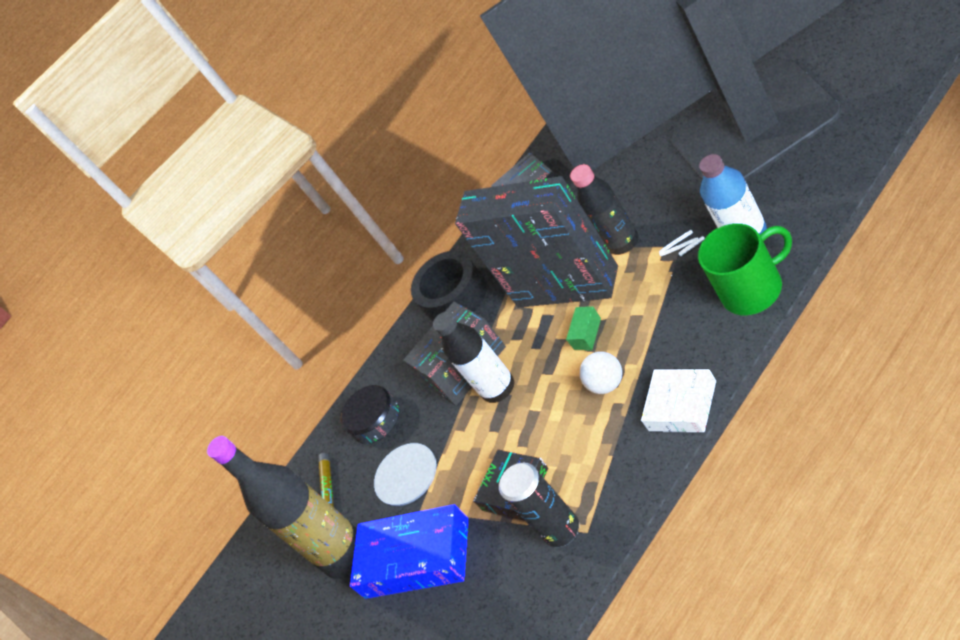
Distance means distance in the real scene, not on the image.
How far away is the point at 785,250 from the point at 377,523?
660mm

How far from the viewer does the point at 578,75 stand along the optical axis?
5.816 ft

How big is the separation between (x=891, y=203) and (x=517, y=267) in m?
1.268

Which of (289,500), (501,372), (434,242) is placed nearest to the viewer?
(289,500)

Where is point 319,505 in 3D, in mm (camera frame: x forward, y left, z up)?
(1733, 212, -245)

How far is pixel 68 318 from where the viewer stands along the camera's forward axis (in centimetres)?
399.0

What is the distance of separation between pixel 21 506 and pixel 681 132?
2352mm

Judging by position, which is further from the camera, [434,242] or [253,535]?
[434,242]

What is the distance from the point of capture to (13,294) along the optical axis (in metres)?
4.213

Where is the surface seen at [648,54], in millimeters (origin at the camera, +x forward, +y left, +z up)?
(1791, -230, 363)

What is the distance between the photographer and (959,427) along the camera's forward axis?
2.438 m

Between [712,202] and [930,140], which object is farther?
[930,140]

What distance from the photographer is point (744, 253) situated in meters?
1.774

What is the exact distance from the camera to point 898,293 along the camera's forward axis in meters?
2.669

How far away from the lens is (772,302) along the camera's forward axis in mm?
1740

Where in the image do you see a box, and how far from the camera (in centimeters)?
(679, 400), 168.5 centimeters

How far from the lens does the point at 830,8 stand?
6.065ft

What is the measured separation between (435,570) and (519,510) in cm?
16.5
